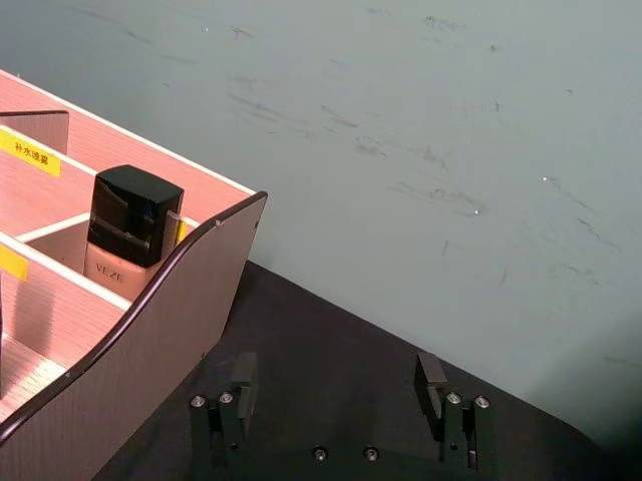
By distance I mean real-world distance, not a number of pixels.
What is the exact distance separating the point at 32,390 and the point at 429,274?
1.101 feet

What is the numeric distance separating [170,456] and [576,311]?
0.37 metres

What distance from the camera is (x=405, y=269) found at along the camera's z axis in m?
0.41

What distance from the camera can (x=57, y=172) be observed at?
9.59 inches

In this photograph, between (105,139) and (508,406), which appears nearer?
(105,139)

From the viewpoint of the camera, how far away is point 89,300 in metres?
0.18

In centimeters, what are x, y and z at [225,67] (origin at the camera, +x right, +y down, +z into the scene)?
(-9.5, -17.6, 39.9)

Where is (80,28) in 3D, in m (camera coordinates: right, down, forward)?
(-0.263, -0.235, 0.433)

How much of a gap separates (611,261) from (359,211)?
0.23 meters

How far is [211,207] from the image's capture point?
0.917 ft

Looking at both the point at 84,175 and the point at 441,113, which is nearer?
the point at 84,175

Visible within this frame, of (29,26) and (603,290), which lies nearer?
(603,290)

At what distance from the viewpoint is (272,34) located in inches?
14.72

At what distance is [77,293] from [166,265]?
4.4 centimetres

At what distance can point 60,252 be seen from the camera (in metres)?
0.23

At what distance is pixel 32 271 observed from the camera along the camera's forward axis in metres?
0.19

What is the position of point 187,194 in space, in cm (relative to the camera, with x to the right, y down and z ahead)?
(-9.4, -3.3, 28.3)

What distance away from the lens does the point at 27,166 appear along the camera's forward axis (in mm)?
249

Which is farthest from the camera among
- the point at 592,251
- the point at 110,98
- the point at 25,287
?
the point at 110,98

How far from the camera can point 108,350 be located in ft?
0.54

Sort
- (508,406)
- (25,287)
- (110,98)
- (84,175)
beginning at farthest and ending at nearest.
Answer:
(110,98) > (508,406) > (84,175) > (25,287)

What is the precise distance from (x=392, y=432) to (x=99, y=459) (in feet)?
0.67

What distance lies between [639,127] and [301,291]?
0.33 meters
